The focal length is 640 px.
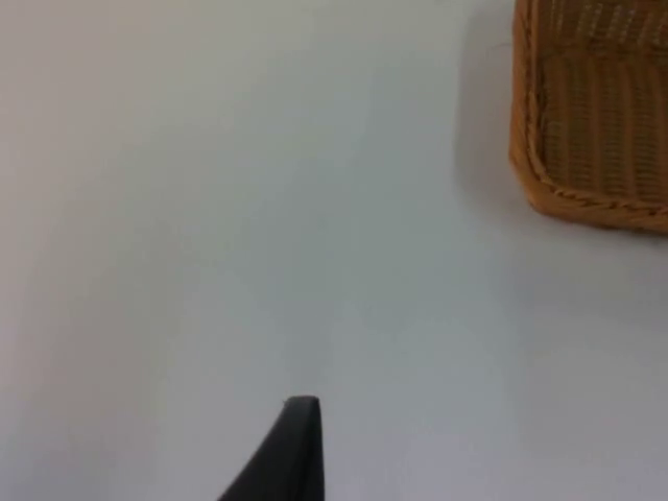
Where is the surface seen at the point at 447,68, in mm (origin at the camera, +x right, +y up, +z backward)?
(84, 150, -497)

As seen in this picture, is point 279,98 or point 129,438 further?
point 279,98

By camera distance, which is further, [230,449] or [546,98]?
[546,98]

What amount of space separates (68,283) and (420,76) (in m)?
0.29

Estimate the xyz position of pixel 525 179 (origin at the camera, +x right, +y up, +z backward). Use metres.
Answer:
(0.120, 0.053, -0.413)

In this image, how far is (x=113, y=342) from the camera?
402 millimetres

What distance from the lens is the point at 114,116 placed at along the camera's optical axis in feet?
1.53

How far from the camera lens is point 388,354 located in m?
0.41

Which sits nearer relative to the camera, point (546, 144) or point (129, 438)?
point (129, 438)

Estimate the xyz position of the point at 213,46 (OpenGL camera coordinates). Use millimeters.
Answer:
(-96, 166, -495)

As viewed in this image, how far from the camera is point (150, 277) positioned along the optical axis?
42.0 centimetres

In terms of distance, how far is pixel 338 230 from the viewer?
439mm

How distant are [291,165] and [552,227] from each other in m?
0.19

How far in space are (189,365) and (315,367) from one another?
7.8cm

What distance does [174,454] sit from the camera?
1.242 ft

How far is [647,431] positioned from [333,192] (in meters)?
0.25

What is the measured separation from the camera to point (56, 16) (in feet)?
1.64

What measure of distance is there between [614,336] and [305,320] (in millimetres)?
200

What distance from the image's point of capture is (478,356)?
0.41m

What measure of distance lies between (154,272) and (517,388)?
244mm

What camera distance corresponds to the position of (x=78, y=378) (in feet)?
1.29
